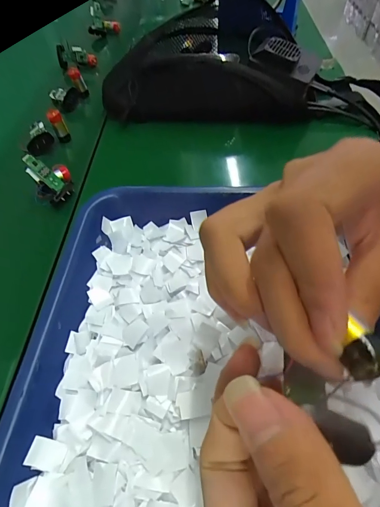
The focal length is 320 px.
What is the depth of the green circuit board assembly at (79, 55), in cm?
52.1
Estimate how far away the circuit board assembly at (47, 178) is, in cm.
34.0
